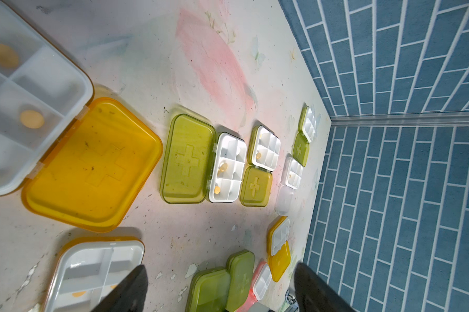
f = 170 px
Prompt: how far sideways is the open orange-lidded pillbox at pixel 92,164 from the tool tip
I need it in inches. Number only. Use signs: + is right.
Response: -4.4

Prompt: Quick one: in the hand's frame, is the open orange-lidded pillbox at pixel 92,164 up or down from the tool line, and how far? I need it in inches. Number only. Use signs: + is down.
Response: -0.9

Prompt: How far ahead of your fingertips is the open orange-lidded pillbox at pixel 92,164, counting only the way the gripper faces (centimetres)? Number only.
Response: 7.3

